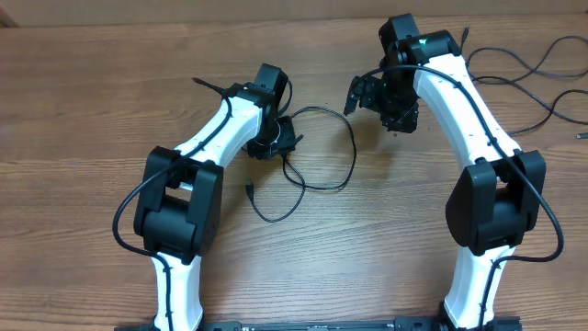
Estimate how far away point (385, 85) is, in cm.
73.0
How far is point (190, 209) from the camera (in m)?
0.508
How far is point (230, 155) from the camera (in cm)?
59.5
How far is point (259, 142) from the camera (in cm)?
81.5
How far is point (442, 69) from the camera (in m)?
0.573
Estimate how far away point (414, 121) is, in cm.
79.9
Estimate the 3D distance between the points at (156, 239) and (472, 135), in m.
0.413
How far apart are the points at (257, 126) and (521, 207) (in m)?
0.384
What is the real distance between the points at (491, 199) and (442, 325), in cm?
30.8
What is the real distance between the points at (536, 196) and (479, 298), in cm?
19.6
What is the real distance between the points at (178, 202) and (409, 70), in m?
0.375
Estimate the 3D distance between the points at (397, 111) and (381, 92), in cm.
5.2
